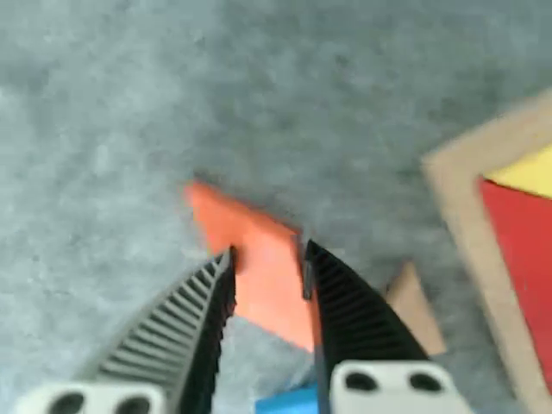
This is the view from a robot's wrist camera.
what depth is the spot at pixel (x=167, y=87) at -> About 10.4 cm from the camera.
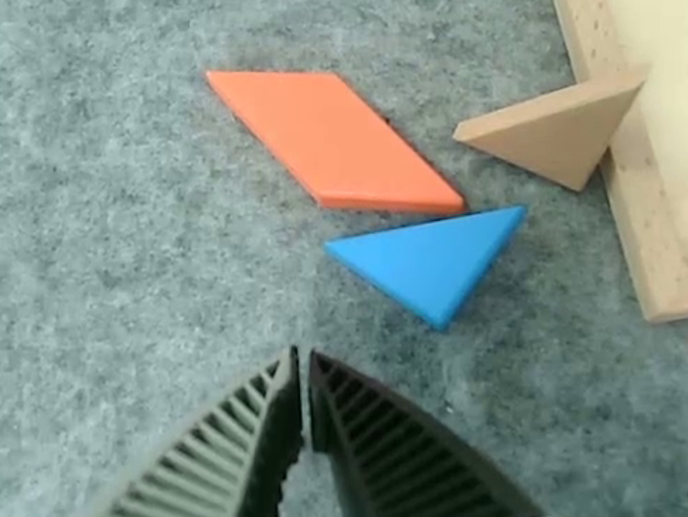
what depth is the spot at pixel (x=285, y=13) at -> About 18.1 cm from the camera.
